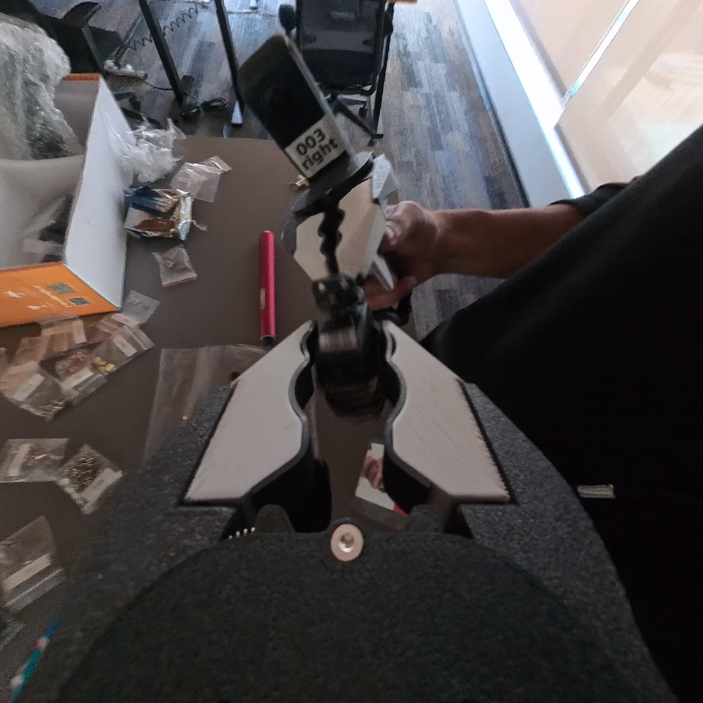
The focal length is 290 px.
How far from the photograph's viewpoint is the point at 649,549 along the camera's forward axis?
0.160 meters

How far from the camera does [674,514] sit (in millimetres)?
150

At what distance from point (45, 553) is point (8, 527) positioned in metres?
0.045

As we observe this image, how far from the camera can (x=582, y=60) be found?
173.6 centimetres

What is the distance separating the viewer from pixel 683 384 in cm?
14.4

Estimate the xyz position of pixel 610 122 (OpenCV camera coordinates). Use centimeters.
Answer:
(134.8, -119.1, 153.7)

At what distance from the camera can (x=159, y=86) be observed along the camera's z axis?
2.182 metres

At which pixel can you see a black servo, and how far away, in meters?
[342,365], 0.117 meters

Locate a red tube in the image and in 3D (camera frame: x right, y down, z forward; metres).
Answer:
[267, 285], at (-0.106, -0.083, 0.371)

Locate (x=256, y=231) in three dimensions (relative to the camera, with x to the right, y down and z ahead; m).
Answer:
(-0.137, -0.173, 0.427)

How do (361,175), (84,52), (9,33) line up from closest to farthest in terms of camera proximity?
1. (361,175)
2. (9,33)
3. (84,52)

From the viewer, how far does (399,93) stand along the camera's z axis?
7.991 feet

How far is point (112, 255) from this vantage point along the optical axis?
0.361 m

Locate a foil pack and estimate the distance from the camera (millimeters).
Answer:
[159, 213], 398 millimeters

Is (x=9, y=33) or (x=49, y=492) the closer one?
(x=49, y=492)

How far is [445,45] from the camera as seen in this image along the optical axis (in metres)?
2.824

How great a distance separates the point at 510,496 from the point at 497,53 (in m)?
3.621

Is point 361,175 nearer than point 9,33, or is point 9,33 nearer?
point 361,175

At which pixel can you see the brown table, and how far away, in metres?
(213, 304), 0.375 metres

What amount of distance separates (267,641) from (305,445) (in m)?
0.037

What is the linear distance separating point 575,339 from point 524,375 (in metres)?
0.048

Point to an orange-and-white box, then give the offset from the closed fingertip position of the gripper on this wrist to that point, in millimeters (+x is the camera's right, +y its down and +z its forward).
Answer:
[99, 197], offset (-301, -169, 199)
